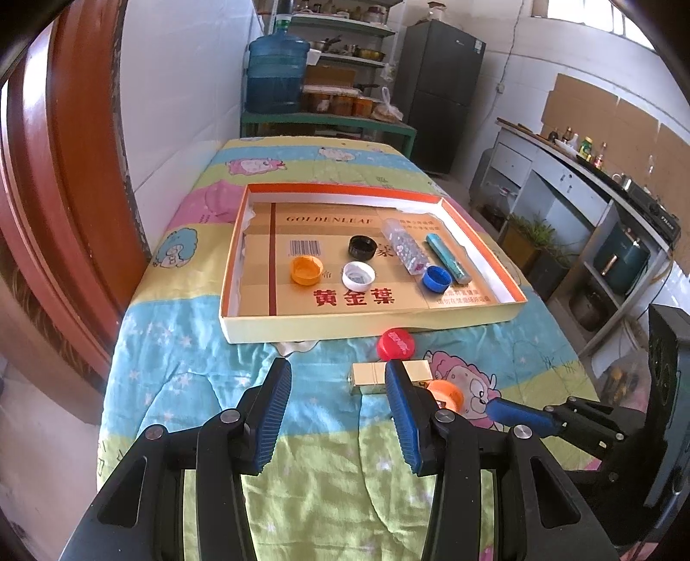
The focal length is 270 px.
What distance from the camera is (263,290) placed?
235mm

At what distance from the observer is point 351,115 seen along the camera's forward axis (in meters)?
1.055

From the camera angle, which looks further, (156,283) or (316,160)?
(316,160)

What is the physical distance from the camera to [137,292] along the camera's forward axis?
0.215m

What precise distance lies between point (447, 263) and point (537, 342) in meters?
0.148

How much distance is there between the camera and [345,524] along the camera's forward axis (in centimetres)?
11.9

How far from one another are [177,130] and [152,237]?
180 millimetres

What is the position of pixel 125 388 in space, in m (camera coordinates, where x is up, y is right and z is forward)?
(-0.072, -0.167, 0.148)

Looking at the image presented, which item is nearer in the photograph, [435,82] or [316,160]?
[316,160]

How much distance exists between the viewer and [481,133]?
181.6 cm

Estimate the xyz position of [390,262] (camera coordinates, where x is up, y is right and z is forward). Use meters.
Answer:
(0.037, 0.056, 0.291)

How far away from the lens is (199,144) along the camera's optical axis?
0.406m

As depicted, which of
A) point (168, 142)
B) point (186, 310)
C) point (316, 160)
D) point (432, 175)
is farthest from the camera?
point (432, 175)

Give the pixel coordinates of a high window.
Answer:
(604, 17)

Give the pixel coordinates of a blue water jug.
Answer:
[276,73]

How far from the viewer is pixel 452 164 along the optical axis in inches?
88.37

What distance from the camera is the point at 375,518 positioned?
12.3 cm

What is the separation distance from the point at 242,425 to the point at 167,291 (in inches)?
8.08

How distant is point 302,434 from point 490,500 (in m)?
0.152
